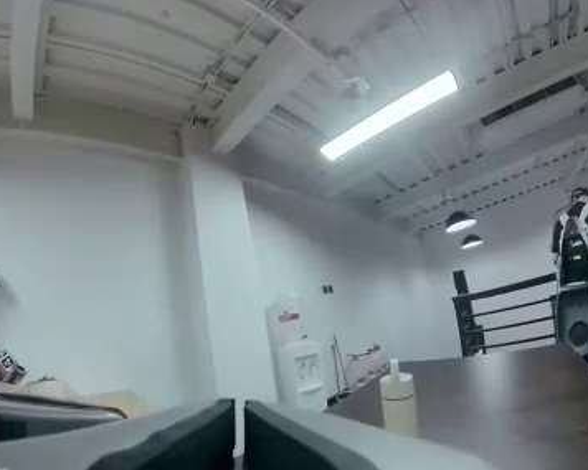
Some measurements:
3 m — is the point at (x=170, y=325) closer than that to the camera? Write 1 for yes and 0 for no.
1

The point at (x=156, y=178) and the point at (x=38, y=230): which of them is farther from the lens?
Depth comparison of the point at (x=156, y=178) and the point at (x=38, y=230): the farther is the point at (x=156, y=178).

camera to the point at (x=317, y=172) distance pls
The distance from the camera to the point at (x=317, y=172) is 3.35 m.

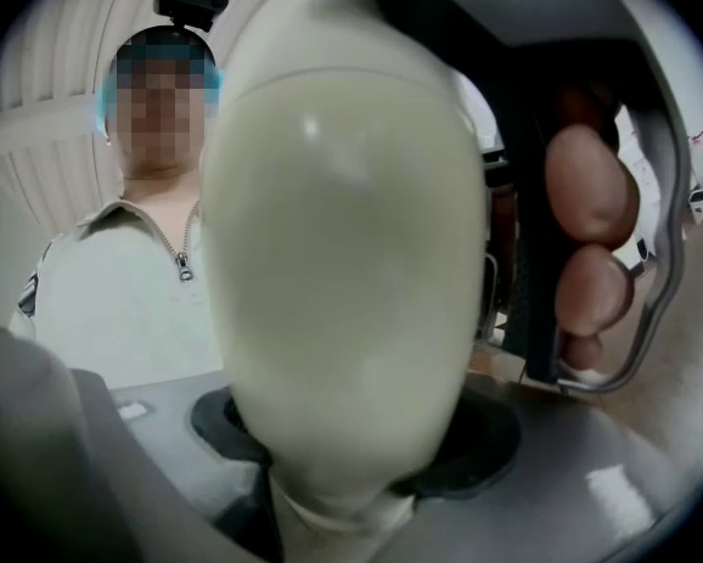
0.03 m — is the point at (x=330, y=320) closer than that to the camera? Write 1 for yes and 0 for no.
0

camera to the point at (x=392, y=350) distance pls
The distance from the camera to the point at (x=392, y=350) is 0.06 m.

